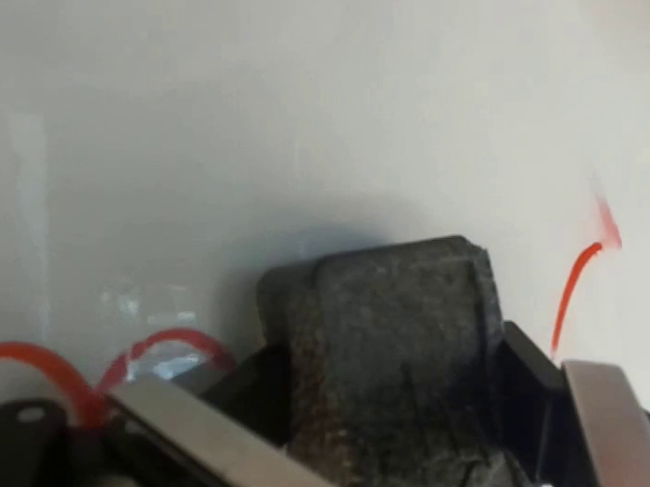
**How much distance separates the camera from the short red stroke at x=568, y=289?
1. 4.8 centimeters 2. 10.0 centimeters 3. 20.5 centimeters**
3

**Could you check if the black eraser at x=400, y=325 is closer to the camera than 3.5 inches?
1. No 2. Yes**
1

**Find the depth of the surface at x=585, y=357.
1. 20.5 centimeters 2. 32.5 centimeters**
1

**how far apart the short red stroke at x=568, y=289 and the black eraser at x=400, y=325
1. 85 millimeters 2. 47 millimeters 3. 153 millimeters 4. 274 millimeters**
1

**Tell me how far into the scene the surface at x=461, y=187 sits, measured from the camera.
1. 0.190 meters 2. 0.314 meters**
1

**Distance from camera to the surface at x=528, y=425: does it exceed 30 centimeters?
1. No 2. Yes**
1

